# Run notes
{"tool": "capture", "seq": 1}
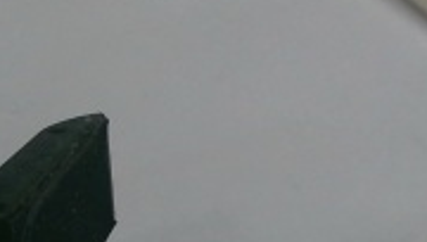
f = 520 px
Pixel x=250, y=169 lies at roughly 21 cm from the camera.
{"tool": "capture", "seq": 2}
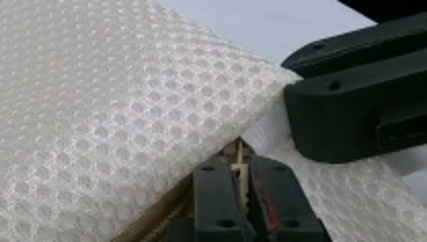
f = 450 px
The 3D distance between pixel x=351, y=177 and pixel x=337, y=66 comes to 3 cm.
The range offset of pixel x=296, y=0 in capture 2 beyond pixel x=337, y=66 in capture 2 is 20 cm.
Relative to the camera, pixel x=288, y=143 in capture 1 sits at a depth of 22 cm.
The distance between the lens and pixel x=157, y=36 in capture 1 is 28 cm.
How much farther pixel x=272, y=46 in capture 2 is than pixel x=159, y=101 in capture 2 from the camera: 16 cm.
